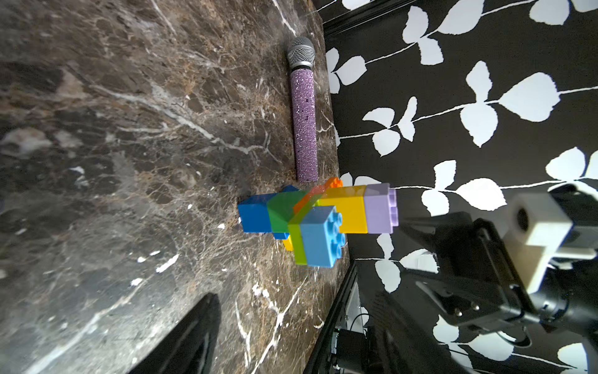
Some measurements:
To focus on the glittery microphone instead of the yellow block @ [345, 198], should a photographer set the lens nearer or farther?

farther

If the gripper moved right, as seen from its wrist camera, would that carry it toward the yellow block @ [345, 198]?

yes

